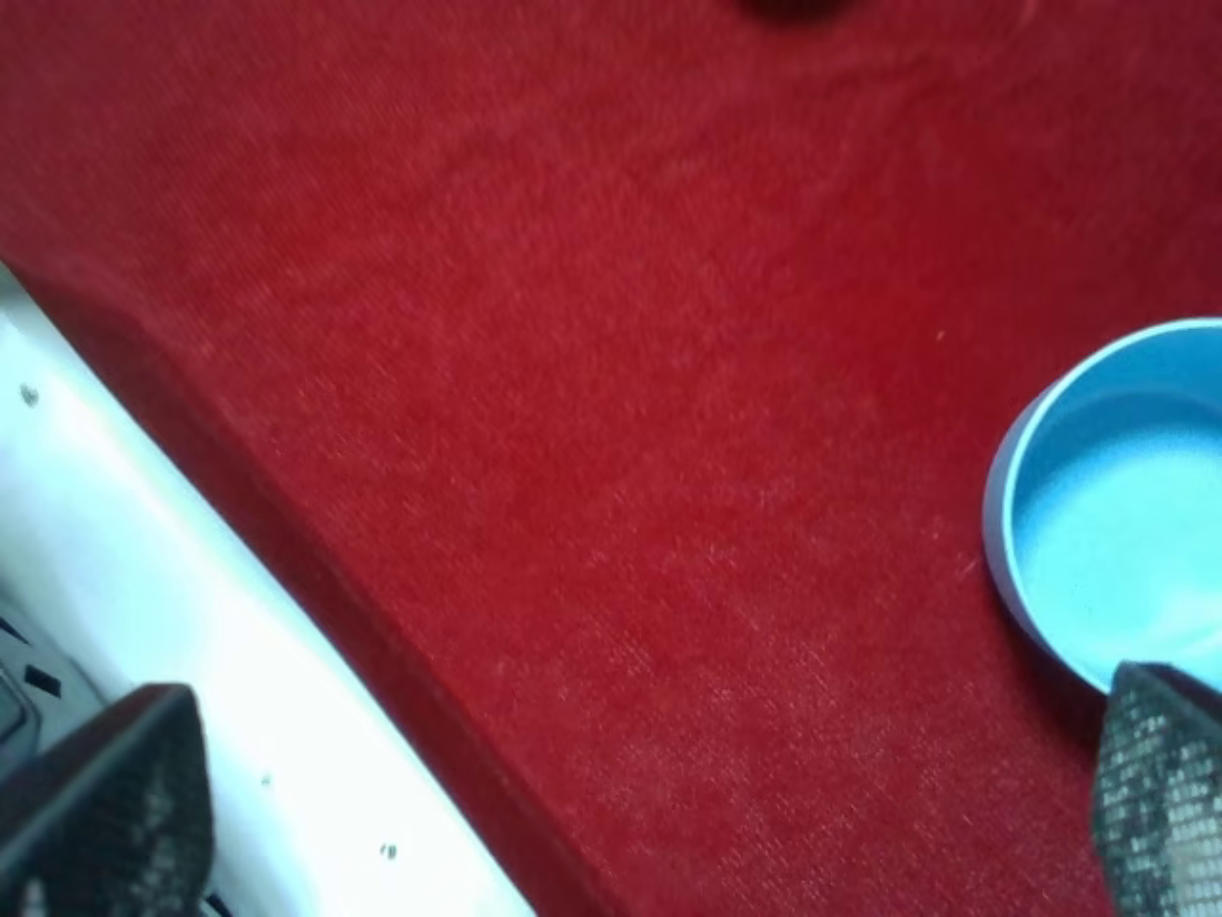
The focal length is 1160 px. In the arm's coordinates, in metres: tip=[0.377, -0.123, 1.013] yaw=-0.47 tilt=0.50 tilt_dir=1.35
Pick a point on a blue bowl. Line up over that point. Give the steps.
Blue bowl: pixel (1104, 478)
Going straight down, the gripper lands at: (703, 620)
Gap right in the picture ≈ 0.131 m
Gap up in the picture ≈ 0.047 m
Picture right, in the arm's axes = (cos(yaw), sin(yaw)) = (cos(-0.47), sin(-0.47)) = (0.892, -0.453)
Picture up, in the arm's axes = (-sin(yaw), cos(yaw)) = (0.453, 0.892)
Move = gap right × picture right + gap up × picture up = 0.131 × (0.892, -0.453) + 0.047 × (0.453, 0.892) = (0.138, -0.017) m
New position = tip + move = (0.377, -0.123) + (0.138, -0.017) = (0.515, -0.140) m
Length of the move = √(0.138² + (-0.017)²) = 0.139 m
Lined up already (within 0.02 m)? 0.139 ≥ 0.02, so no
